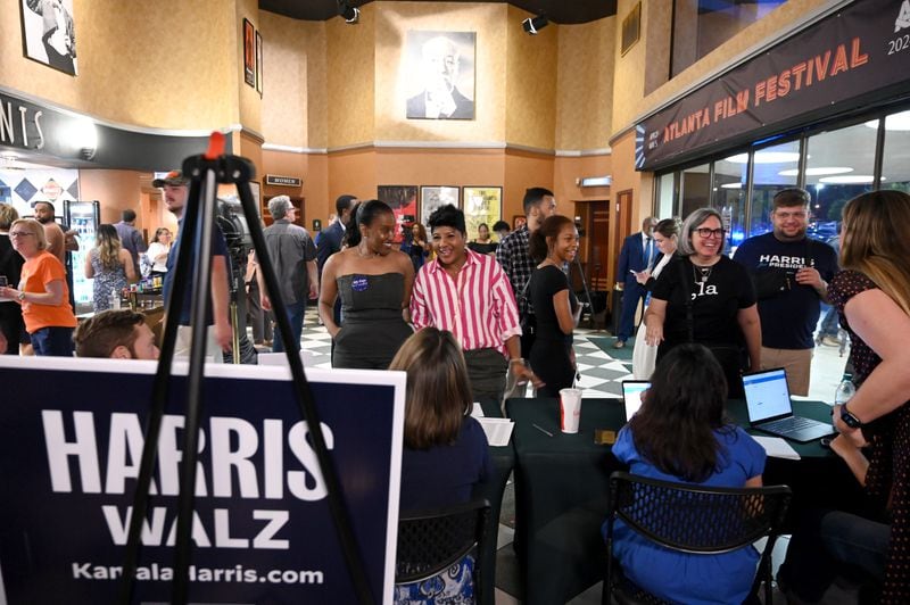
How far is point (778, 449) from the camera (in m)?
2.020
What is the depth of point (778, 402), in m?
2.260
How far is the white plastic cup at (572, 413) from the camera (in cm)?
211.5
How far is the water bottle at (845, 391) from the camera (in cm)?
236.5
